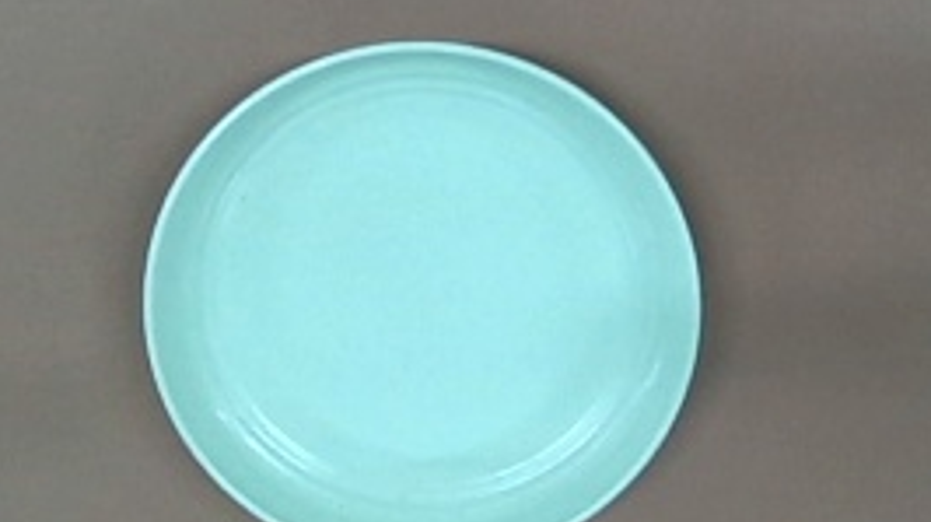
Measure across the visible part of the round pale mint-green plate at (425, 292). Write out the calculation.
True span ≈ 19.8 cm
Edges: (145, 304), (698, 304)
Apparent span = 698 - 145 = 553 px
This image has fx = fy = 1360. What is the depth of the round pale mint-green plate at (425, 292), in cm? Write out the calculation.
Depth = focal length * true span / apparent span = 1360 * 19.8 / 553 = 48.7 cm
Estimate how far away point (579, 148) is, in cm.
48.4
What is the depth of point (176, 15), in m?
0.480
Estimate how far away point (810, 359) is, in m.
0.513
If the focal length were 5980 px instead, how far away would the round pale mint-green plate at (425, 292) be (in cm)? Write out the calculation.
Depth = focal length * true span / apparent span = 5980 * 19.8 / 553 = 214.1 cm
